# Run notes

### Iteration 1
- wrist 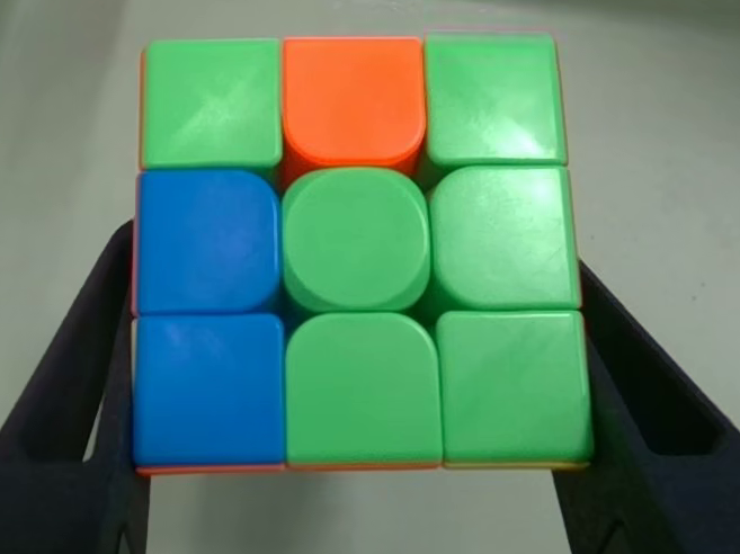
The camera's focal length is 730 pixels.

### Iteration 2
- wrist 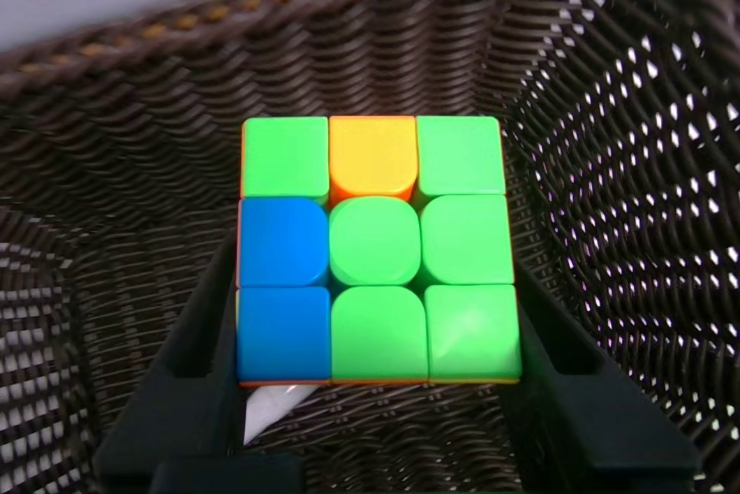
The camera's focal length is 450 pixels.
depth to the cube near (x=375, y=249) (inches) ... 4
